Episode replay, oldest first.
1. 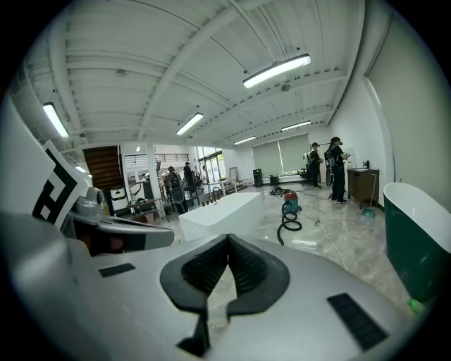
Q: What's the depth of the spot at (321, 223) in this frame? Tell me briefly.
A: Estimated at 1.48 m.
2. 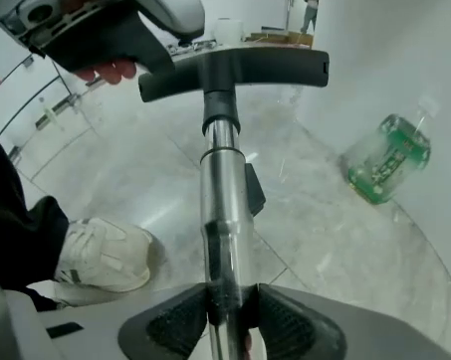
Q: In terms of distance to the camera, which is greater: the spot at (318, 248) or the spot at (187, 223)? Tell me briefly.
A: The spot at (187, 223) is the more distant one.
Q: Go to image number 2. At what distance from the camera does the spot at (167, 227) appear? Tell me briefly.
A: It's roughly 0.25 m from the lens.
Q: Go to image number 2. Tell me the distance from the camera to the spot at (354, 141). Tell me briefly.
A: Roughly 0.28 m.
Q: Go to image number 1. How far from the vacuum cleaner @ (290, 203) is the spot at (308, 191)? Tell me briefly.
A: It's about 2.05 m.
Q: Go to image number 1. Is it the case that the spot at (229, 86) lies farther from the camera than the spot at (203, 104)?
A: no
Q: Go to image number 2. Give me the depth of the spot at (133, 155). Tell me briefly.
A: The spot at (133, 155) sits about 0.40 m away.
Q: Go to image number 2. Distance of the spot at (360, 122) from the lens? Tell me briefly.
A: Close to 0.25 m.
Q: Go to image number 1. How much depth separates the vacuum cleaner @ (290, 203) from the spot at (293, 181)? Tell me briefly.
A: Roughly 3.19 m.
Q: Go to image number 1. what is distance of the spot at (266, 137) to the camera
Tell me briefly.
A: It's roughly 5.59 m from the lens.
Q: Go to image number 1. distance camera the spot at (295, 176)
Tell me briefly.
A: I'd estimate 5.24 m.
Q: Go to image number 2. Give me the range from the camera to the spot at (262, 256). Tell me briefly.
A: Roughly 0.20 m.
